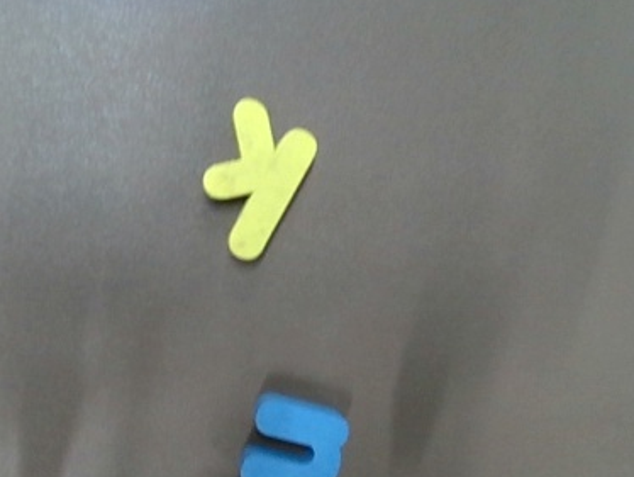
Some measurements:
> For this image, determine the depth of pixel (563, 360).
~0.180 meters
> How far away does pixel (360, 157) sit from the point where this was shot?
~0.167 meters
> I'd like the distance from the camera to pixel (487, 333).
~0.175 meters
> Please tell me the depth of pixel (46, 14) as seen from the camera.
~0.151 meters
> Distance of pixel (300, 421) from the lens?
~0.158 meters
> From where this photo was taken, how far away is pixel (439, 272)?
~0.172 meters
